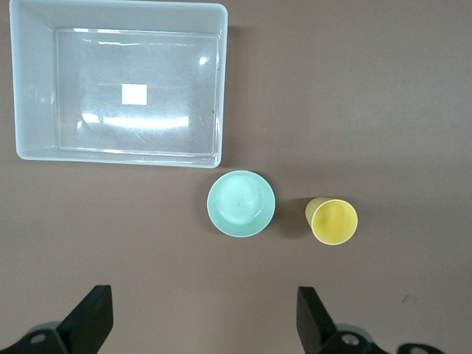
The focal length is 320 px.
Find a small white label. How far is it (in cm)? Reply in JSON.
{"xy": [134, 93], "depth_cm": 57.0}
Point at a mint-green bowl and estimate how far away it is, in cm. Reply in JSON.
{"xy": [240, 198], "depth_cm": 59.8}
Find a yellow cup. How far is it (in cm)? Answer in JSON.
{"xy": [331, 217], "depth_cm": 58.1}
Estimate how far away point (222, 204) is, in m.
0.598
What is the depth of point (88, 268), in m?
0.618
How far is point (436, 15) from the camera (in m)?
0.548
